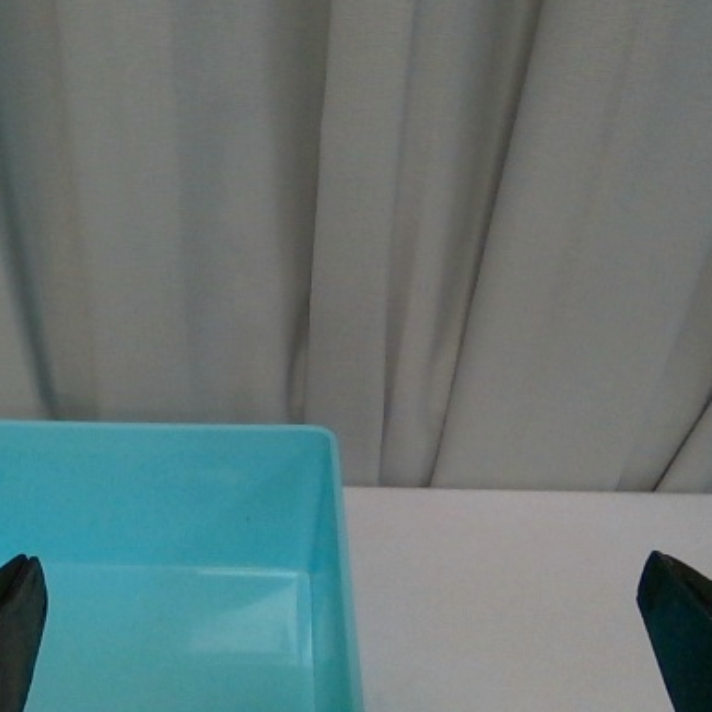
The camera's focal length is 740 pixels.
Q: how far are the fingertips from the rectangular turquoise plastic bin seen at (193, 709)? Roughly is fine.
31 cm

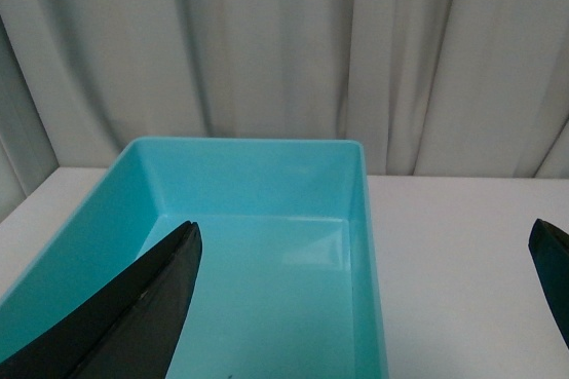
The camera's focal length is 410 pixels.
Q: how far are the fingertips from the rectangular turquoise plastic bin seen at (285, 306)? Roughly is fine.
30 cm

